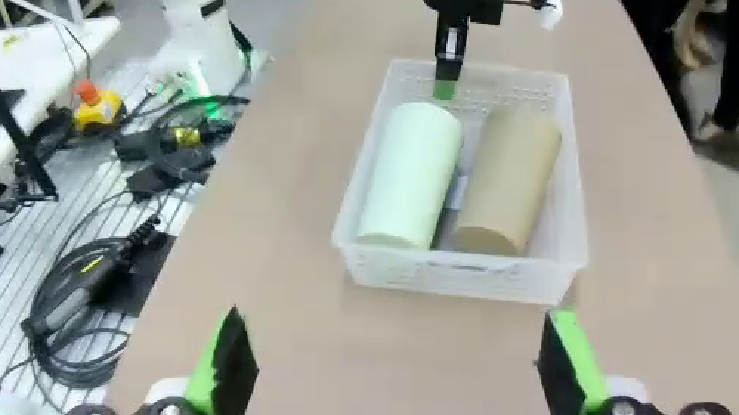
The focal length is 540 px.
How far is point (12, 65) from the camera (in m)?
1.048
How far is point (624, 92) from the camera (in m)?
0.702
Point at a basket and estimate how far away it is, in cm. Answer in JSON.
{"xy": [540, 278], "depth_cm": 42.6}
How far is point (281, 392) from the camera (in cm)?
41.0
